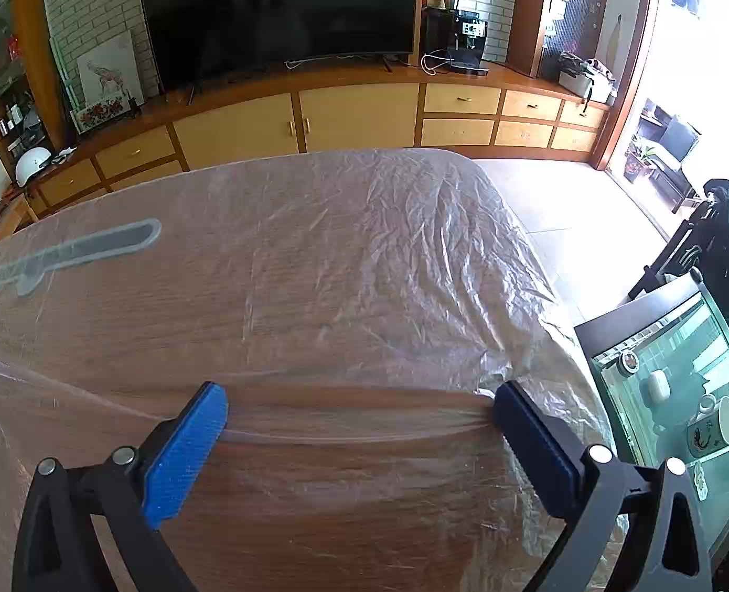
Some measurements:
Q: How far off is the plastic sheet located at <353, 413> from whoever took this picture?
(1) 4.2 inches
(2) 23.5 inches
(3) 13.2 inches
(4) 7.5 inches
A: 1
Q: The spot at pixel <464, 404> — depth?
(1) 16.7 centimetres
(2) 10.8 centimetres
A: 2
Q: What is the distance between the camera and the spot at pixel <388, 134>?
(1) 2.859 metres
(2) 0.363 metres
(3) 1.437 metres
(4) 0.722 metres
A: 3
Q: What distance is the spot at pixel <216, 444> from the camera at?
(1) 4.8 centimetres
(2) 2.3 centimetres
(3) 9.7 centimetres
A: 3
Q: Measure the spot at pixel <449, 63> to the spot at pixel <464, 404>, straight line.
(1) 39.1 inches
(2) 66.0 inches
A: 2
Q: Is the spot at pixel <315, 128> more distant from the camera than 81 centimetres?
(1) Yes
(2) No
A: 1
